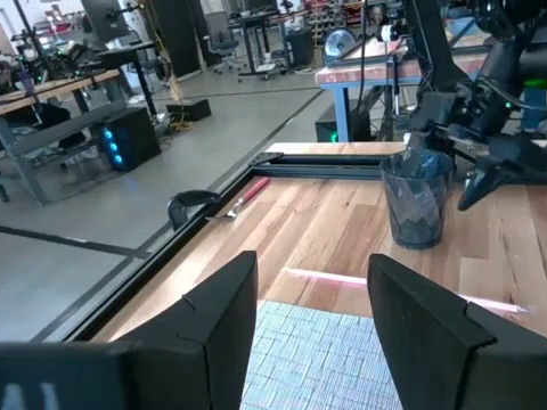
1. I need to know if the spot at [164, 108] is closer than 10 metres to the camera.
yes
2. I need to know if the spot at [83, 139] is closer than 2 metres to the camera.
no
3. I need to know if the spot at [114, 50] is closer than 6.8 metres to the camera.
yes
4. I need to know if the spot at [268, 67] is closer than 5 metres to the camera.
no
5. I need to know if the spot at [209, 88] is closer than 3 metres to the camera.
no
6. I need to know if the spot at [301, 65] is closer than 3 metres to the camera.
no
